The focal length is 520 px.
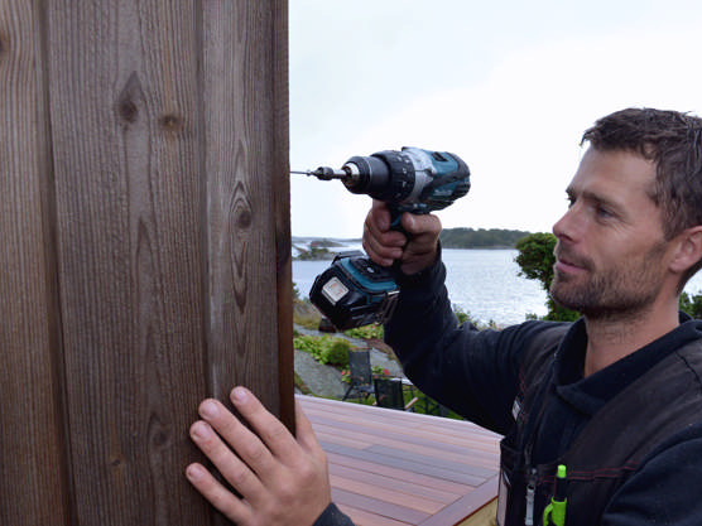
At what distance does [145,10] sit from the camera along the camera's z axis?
685 mm

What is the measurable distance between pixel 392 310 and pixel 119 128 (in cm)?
130

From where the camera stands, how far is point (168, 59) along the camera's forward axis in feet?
2.32

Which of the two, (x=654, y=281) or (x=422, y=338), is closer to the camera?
(x=654, y=281)

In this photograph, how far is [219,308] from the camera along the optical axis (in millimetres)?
775

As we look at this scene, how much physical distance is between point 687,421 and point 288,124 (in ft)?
3.24

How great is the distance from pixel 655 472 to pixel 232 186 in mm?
946

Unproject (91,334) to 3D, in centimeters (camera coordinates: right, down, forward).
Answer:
(-32, 9, 66)

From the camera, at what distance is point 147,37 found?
27.1 inches

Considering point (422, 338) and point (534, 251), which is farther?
point (534, 251)

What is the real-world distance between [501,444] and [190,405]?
113 centimetres

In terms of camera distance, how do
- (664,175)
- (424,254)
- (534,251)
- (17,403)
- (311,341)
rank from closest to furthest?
(17,403), (664,175), (424,254), (534,251), (311,341)

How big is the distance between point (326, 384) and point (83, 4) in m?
8.50

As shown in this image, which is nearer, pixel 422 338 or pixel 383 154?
pixel 383 154

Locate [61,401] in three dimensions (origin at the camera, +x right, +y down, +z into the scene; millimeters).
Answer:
(-351, 169, 645)

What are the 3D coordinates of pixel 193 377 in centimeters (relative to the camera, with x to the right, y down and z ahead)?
(-22, 16, 75)

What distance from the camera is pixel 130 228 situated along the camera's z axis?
2.25ft

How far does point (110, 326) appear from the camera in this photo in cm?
67

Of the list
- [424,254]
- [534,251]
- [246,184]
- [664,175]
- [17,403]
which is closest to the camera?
[17,403]

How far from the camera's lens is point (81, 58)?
0.64 metres

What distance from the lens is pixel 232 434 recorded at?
77 cm

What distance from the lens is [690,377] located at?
3.79ft

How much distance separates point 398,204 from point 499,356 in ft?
2.06
